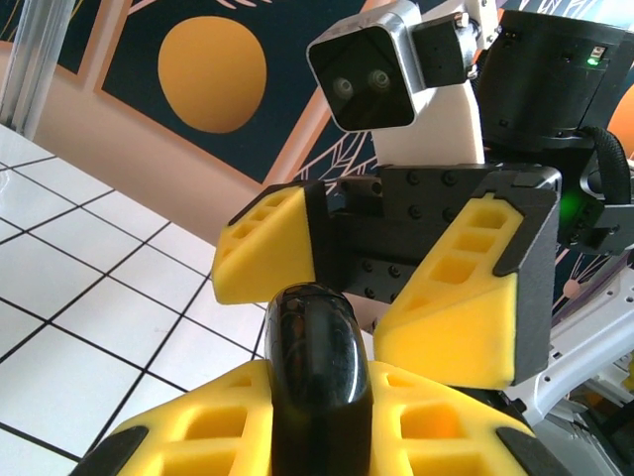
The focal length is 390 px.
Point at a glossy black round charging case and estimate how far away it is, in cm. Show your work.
Pixel: (316, 382)
Opposite edges: (270, 382), (368, 378)
Apparent span = √((368 - 270)² + (382 - 378)²) = 98 px
Real span ≈ 1.9 cm
Distance from the camera = focal length × real span / apparent span = 390 × 1.9 / 98 = 7.6 cm
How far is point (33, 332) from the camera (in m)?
0.35
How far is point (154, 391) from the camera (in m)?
0.37
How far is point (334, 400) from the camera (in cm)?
6.8
